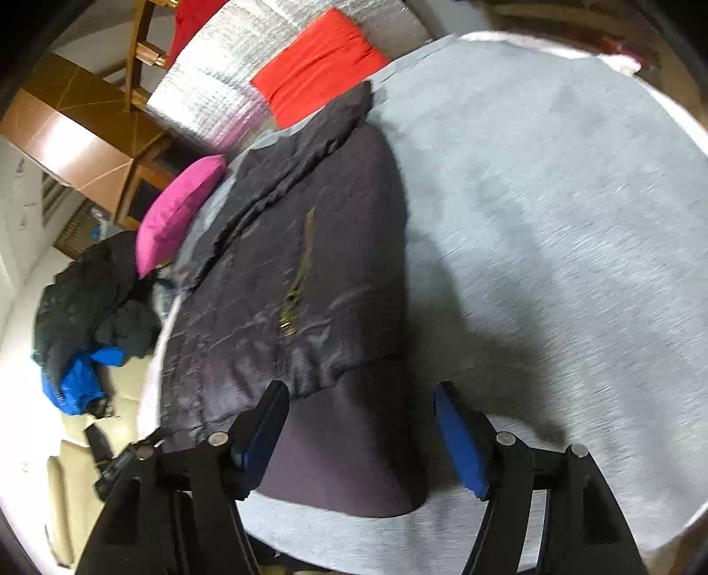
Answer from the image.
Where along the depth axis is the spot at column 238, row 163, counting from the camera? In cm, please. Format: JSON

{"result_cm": 61.6}

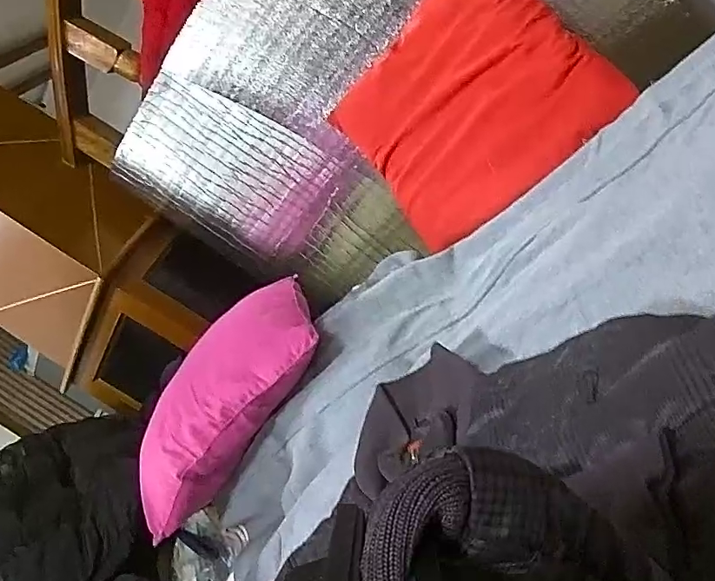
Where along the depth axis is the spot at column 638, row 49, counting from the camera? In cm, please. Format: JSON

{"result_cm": 69.6}

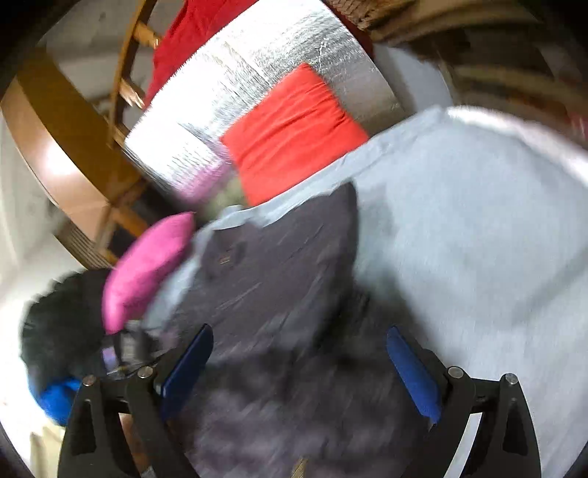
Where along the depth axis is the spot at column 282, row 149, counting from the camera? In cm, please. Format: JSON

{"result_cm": 59.4}

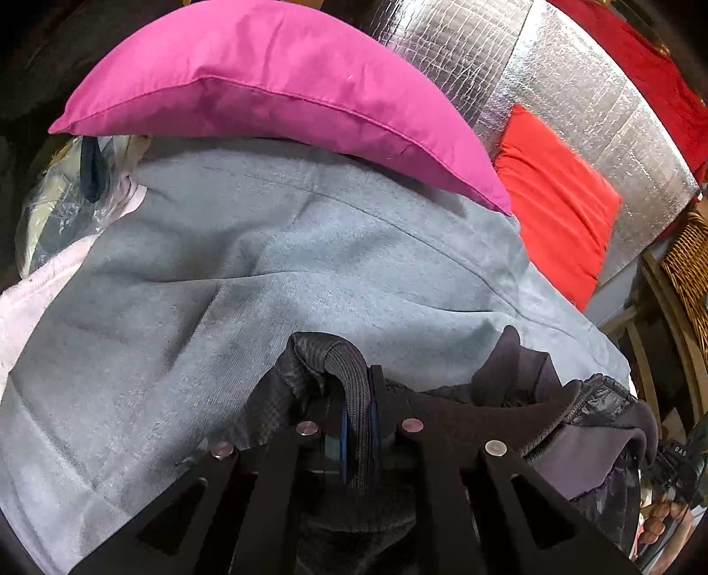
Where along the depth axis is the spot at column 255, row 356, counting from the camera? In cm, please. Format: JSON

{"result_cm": 18.2}

